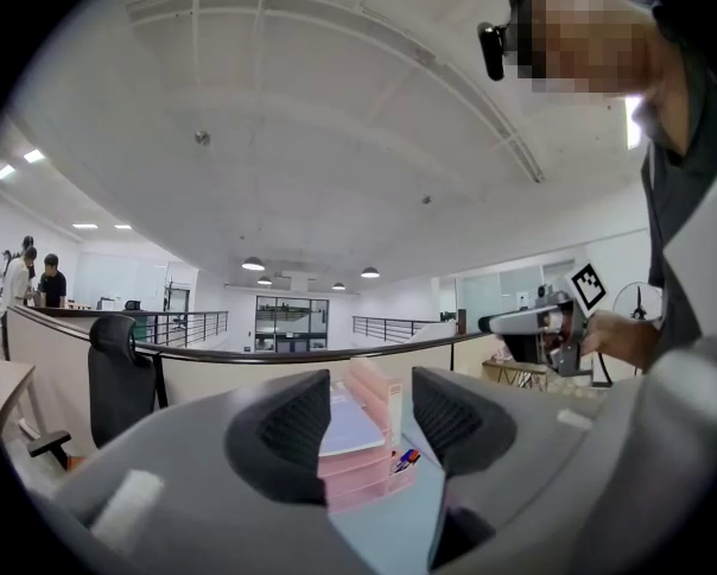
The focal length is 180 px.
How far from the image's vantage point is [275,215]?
3.830 meters

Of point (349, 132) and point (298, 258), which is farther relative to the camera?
point (298, 258)

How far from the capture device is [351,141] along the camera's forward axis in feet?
7.076

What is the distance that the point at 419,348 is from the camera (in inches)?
45.19

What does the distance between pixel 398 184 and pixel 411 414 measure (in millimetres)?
3457

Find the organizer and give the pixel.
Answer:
[363,452]

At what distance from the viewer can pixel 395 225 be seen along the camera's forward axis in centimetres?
433.8

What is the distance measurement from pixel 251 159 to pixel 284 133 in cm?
79.1

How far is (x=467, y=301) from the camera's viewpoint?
501.9 cm

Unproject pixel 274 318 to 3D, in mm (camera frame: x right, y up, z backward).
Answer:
(-3403, -1290, -6849)

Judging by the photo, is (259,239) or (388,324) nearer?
(259,239)

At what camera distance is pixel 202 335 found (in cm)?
414.5

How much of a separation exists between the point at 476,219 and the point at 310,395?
4.385m

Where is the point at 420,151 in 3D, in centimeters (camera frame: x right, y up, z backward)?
(94.9, 210.2, -223.9)

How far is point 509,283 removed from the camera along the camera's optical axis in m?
3.985

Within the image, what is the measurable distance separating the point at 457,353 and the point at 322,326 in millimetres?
6502

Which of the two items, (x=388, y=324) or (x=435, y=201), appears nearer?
(x=435, y=201)

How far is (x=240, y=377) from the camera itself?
68.1 cm
